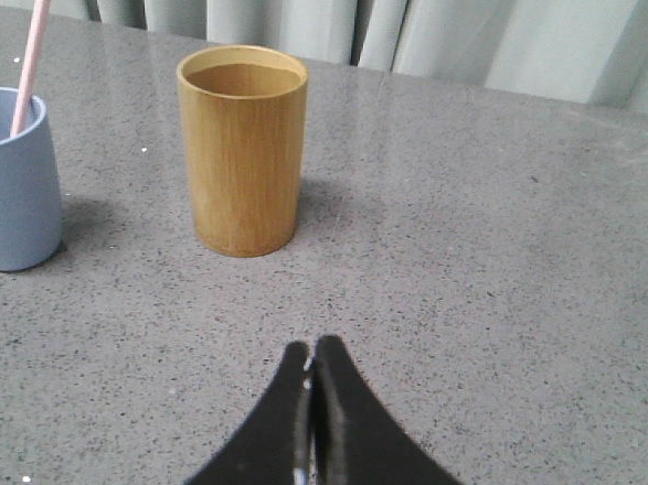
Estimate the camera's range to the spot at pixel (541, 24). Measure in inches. 24.8 inches
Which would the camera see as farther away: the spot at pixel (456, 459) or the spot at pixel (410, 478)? the spot at pixel (456, 459)
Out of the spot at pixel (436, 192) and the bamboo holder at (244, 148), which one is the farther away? the spot at pixel (436, 192)
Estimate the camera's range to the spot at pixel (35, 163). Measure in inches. 12.9 inches
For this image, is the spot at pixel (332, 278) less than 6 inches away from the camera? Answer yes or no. no
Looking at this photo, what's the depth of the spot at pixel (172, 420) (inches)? 11.7 inches
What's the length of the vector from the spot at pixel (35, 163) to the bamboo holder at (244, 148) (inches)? 5.0 inches
